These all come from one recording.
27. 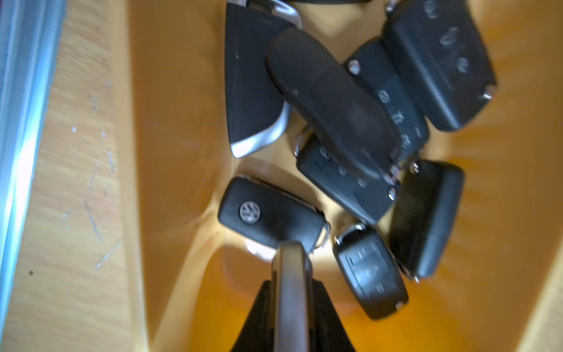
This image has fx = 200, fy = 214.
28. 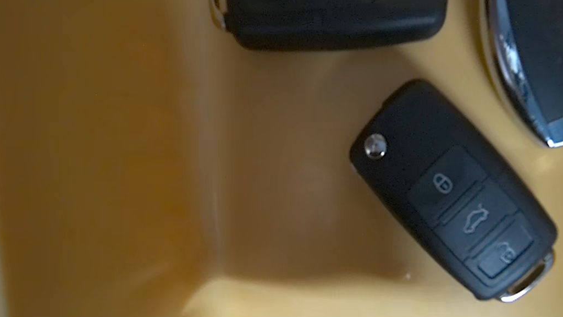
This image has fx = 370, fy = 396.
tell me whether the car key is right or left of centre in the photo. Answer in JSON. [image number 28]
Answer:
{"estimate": "right"}
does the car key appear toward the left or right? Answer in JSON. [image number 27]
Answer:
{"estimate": "right"}
